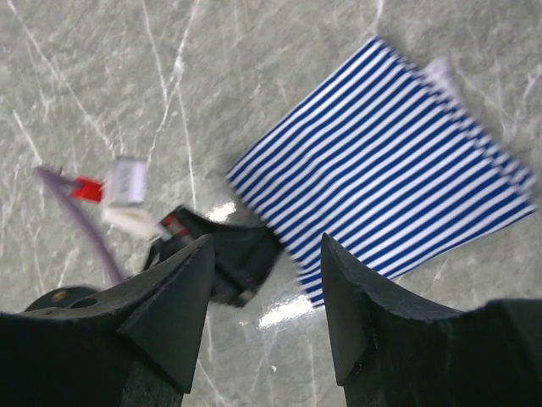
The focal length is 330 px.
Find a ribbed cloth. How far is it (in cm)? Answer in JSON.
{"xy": [378, 163], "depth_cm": 30.7}
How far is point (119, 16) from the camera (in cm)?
40.0
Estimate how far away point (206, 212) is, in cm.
38.6
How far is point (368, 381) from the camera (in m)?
0.074
